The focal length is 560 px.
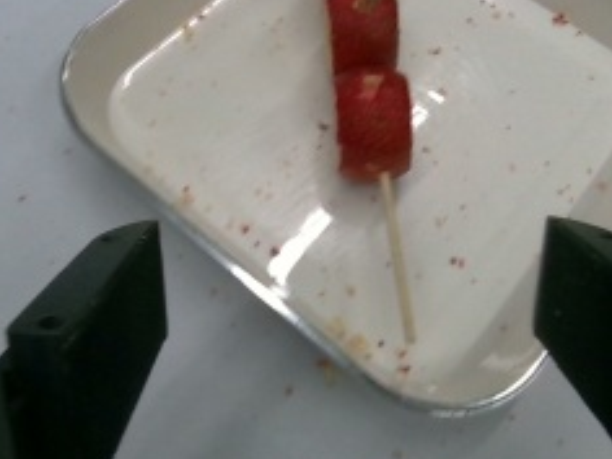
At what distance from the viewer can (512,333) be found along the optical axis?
0.149 meters

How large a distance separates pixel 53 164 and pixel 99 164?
0.53 inches

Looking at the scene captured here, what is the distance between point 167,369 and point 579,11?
0.566 feet

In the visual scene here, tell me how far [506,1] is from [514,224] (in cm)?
8.3

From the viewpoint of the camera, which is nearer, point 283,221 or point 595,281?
point 595,281

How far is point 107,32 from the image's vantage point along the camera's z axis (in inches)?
6.35

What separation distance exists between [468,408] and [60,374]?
0.302 feet

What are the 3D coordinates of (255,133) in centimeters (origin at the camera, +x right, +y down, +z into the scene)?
(-1.5, -2.8, 16.7)

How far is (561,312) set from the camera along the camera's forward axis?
0.307ft

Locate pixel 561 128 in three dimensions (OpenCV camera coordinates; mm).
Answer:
(79, -31, 176)

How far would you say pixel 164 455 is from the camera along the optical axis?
0.446ft

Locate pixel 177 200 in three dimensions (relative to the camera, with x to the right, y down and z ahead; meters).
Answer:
(-0.036, -0.008, 0.158)

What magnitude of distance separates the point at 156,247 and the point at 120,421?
2.8cm

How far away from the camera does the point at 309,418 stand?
14.1cm

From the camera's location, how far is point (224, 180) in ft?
0.527

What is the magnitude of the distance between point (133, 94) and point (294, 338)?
0.088 m

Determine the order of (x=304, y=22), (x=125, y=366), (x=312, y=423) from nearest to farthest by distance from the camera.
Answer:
1. (x=125, y=366)
2. (x=312, y=423)
3. (x=304, y=22)

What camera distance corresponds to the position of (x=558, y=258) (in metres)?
0.094

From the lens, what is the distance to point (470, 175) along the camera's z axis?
0.167 meters

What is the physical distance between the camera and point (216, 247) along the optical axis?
0.137 meters

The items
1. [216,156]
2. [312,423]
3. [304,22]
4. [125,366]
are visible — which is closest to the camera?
[125,366]

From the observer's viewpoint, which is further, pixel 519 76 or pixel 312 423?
pixel 519 76

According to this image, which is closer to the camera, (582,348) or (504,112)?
(582,348)
